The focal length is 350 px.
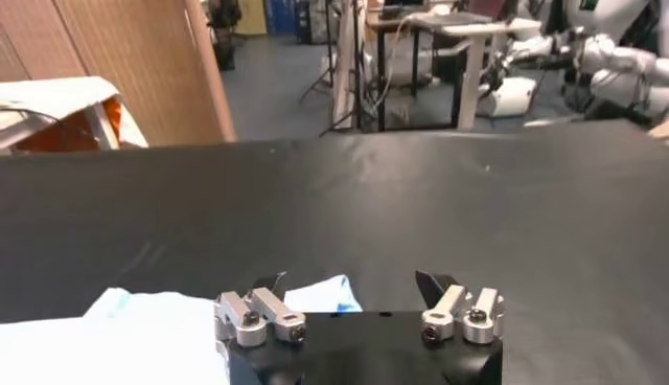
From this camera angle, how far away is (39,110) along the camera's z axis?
0.880m

